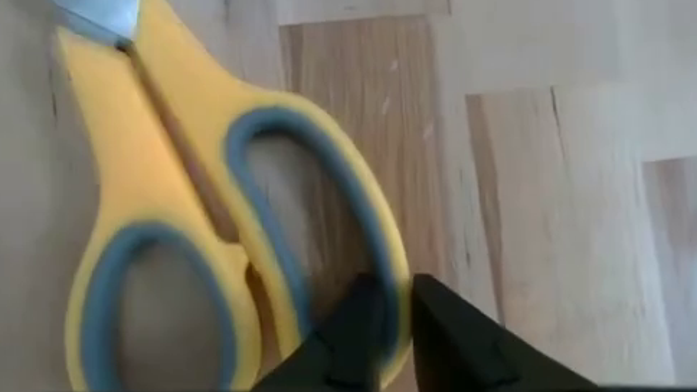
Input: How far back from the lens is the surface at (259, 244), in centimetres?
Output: 9.7
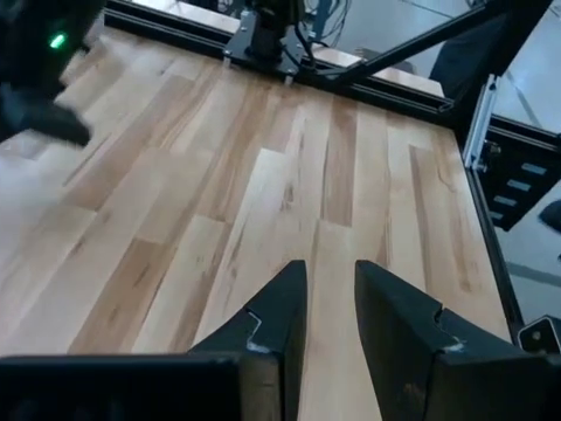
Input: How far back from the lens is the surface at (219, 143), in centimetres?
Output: 50.2
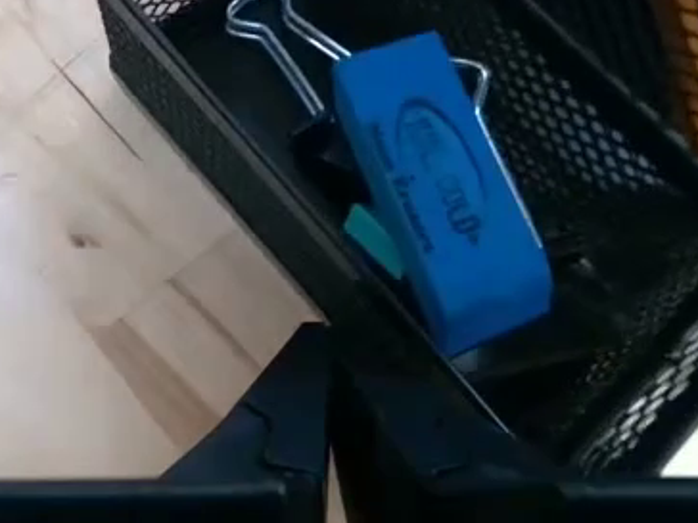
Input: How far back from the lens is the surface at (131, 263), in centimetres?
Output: 11.4
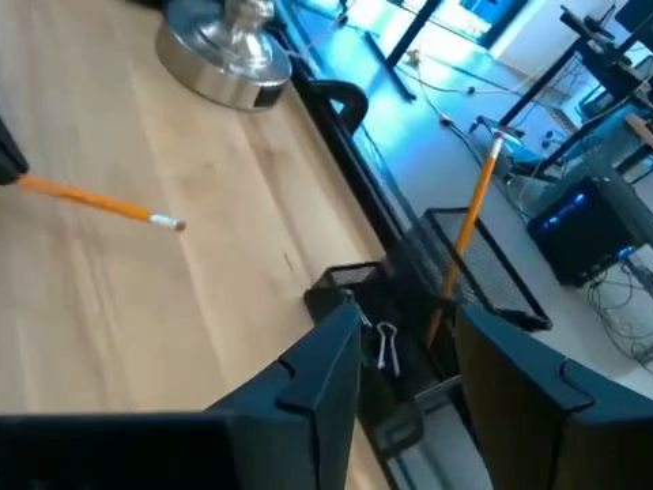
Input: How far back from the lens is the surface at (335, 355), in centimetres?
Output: 7.6
